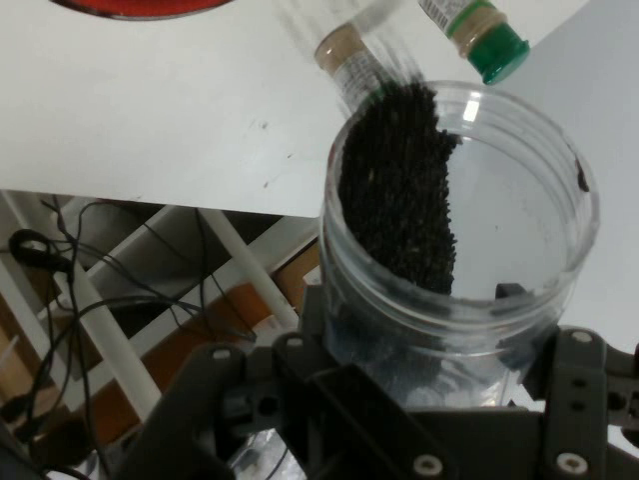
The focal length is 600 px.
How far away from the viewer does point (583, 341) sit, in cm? 14.5 centimeters
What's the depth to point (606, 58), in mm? 879 millimeters
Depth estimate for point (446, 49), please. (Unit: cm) 61.5 centimeters
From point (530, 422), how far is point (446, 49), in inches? 21.9 inches
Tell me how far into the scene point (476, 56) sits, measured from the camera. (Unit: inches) 15.8 inches
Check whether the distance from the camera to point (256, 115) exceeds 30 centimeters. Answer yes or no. Yes
